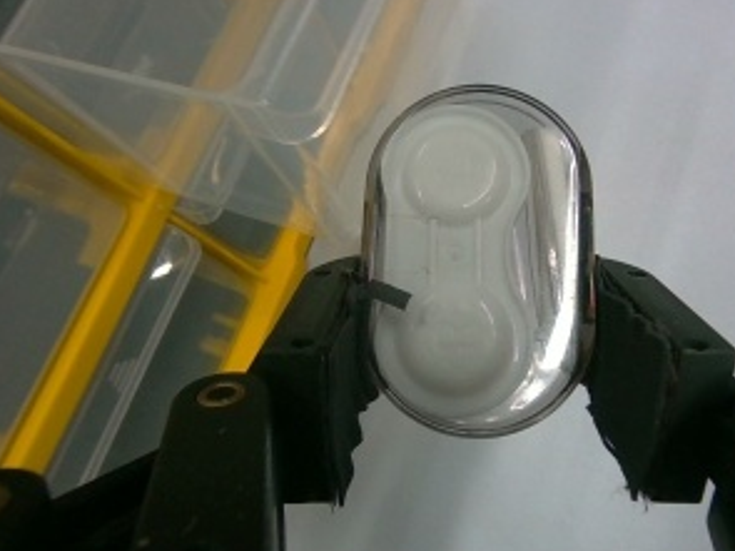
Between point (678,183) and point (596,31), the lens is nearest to point (678,183).
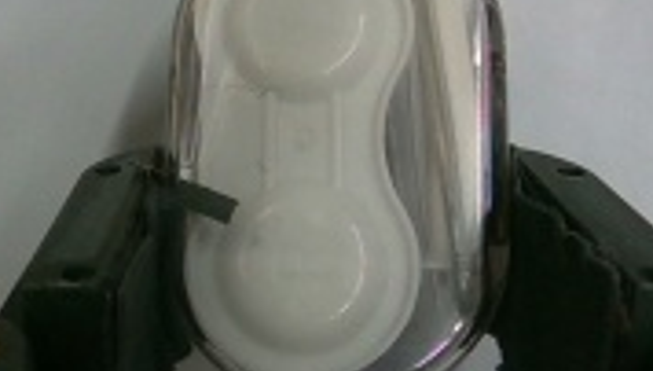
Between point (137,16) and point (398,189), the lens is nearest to point (398,189).
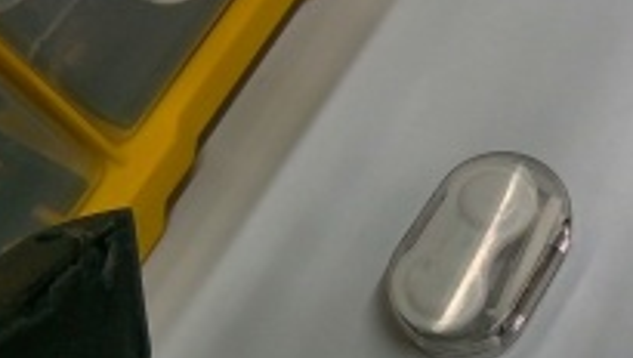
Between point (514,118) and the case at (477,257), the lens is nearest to the case at (477,257).
